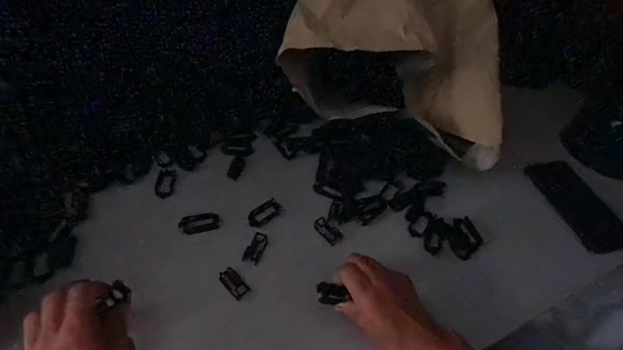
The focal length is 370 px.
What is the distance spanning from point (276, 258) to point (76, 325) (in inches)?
8.70

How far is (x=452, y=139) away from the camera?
1.957 feet

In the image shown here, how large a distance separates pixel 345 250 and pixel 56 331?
31.2 centimetres

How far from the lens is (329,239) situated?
48.8 cm

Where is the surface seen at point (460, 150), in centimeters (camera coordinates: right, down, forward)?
(23.9, -4.0, 58.9)

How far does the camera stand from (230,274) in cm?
43.7

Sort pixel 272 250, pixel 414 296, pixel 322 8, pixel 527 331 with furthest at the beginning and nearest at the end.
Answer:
1. pixel 322 8
2. pixel 272 250
3. pixel 414 296
4. pixel 527 331

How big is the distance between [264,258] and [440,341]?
220mm

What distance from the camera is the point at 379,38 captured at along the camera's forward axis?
0.52m

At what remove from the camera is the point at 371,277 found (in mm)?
384

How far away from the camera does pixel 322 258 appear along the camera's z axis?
467 millimetres

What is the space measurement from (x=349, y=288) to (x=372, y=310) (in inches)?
1.22

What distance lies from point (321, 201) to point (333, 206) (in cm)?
1.9

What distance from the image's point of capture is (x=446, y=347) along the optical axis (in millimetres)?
358

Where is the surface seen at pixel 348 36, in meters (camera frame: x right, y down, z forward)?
(0.051, -0.195, 0.515)

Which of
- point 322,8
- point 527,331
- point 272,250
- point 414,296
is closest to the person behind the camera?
point 527,331

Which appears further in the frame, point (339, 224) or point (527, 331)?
point (339, 224)

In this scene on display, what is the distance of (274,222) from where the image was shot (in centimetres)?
50.2

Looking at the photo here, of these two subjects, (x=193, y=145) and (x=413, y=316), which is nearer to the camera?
(x=413, y=316)

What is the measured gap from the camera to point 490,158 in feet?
1.84

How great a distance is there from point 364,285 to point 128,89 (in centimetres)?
41.0

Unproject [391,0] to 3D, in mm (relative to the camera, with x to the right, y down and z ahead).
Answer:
(117, -256, 539)

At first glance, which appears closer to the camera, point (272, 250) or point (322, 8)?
point (272, 250)
